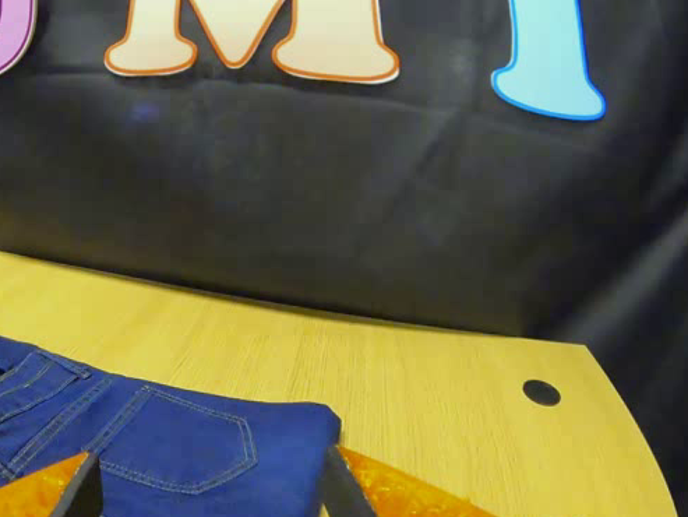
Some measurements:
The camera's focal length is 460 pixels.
Estimate depth: point (x=345, y=120). Use cm.
50.8
what depth is point (x=261, y=16) at
Use cm.
45.5
Along the viewing direction, how far away is point (x=145, y=77) in cm?
47.0
Camera distance of point (x=39, y=412) in cm?
28.0
Compute the depth of point (x=420, y=130) in camera coordinates. Use cm.
51.6
How far away does point (x=501, y=264) sit from the point where this was shot in cm?
59.0
